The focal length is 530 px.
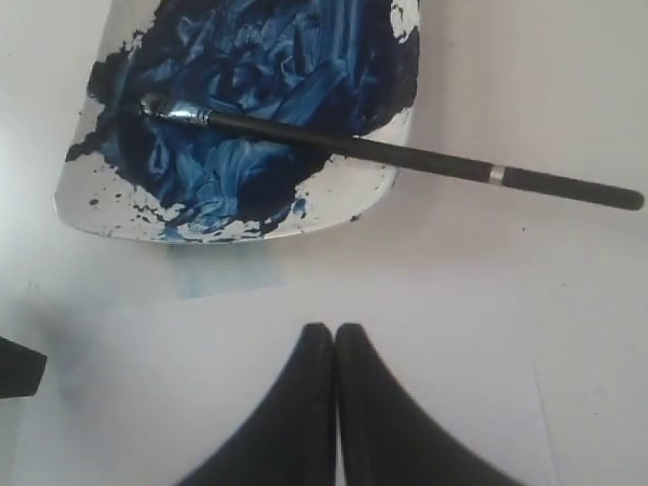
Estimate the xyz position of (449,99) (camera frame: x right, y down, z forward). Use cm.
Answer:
(7.2, -8.2, 30.4)

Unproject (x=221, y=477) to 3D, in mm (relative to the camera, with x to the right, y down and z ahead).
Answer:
(-12, 29, 67)

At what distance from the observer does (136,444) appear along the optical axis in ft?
0.984

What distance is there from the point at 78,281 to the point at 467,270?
0.245m

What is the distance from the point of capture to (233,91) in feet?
1.148

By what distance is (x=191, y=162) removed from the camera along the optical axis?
1.116ft

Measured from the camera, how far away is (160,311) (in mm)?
321

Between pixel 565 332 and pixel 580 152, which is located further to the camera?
pixel 580 152

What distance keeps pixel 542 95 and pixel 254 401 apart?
0.226 m

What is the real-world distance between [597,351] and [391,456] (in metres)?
0.206

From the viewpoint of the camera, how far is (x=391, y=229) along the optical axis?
11.37 inches

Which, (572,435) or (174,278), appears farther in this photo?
(174,278)

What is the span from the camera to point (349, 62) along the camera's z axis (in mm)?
329

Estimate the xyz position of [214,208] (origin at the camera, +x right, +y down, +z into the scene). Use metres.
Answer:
(-0.067, -0.021, 0.322)

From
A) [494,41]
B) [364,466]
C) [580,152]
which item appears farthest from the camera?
[494,41]

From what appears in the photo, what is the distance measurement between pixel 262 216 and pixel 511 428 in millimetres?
167

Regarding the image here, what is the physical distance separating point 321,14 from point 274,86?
0.059 metres

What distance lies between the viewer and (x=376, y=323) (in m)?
0.275

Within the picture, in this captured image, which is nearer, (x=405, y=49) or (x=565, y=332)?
(x=565, y=332)

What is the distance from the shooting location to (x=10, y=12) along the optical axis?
0.475 metres

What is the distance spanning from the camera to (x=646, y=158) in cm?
26.1

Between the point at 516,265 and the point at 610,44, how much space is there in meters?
0.135

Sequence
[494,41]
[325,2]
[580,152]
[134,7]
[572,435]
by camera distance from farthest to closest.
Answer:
[134,7] > [325,2] > [494,41] > [580,152] > [572,435]
